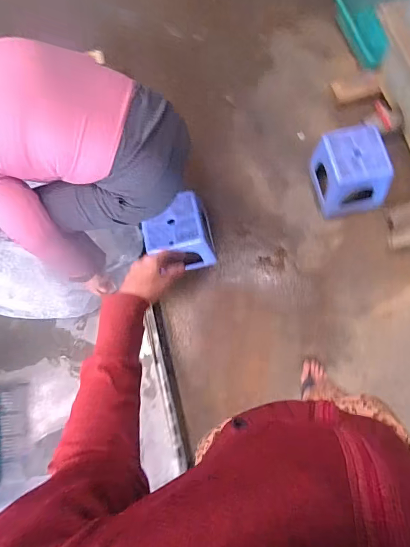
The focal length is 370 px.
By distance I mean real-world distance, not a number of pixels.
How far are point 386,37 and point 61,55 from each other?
4.163ft

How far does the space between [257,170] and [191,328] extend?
2.530 feet

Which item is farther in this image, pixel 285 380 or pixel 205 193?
pixel 205 193

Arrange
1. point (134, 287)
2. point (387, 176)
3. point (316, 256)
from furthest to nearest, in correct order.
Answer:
point (316, 256) → point (387, 176) → point (134, 287)

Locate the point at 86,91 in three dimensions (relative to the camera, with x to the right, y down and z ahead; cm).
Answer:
(-26.3, -41.5, 88.3)

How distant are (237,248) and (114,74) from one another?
78.7 centimetres

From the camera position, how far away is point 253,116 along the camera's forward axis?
1.72m

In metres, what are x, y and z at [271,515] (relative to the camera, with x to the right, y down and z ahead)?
(0.036, 0.130, 0.191)

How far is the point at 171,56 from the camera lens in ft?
6.29

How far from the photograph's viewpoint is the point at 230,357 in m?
1.44

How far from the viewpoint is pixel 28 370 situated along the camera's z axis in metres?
1.38

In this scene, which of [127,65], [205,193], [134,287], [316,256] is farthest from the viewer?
[127,65]

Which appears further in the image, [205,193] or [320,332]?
[205,193]

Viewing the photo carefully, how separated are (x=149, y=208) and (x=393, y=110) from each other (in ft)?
3.93

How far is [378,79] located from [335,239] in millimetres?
785

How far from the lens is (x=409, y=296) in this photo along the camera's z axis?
1.28 metres

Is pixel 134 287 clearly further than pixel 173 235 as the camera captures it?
No

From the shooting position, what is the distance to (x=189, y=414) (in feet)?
4.63

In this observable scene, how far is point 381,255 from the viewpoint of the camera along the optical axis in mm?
1368

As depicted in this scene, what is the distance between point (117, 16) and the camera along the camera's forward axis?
6.735 ft

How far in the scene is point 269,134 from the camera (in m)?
1.68

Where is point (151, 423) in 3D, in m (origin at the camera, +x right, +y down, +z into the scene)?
(-0.167, 0.495, 1.229)

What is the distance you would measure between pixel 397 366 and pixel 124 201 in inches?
43.28
